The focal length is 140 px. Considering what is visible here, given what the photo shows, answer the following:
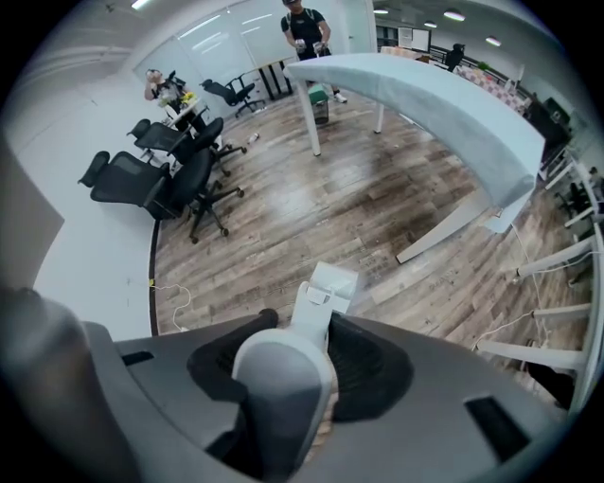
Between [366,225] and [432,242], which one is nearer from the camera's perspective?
[432,242]

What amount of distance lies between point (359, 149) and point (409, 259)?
1007 millimetres

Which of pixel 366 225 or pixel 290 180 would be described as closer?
pixel 366 225

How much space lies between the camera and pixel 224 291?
0.923m

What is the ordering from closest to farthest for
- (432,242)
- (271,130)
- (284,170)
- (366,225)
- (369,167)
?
(432,242) → (366,225) → (369,167) → (284,170) → (271,130)

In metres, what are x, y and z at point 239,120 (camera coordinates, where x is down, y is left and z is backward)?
(-2.219, 1.142, -2.037)

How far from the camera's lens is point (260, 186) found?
1.195m

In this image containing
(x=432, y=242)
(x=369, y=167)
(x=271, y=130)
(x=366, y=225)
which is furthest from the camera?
(x=271, y=130)

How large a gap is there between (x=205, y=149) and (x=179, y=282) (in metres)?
1.193

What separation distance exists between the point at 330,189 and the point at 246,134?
164.1 centimetres

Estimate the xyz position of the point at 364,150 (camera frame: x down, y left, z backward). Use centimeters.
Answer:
(-80.5, -54.6, -108.2)

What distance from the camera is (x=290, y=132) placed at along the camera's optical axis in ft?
4.675

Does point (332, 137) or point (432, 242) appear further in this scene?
point (332, 137)

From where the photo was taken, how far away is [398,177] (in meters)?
0.919

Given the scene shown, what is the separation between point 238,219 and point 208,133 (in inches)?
36.42

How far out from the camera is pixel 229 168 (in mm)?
1445

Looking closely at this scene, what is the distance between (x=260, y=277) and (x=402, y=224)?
0.977m

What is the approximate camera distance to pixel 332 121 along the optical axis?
1341mm

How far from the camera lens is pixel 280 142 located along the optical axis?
54.38 inches

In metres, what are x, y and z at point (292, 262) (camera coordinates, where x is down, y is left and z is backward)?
(0.134, 0.062, -0.887)

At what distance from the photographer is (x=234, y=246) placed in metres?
1.035

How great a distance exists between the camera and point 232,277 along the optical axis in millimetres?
948

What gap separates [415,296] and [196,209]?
6.460 feet
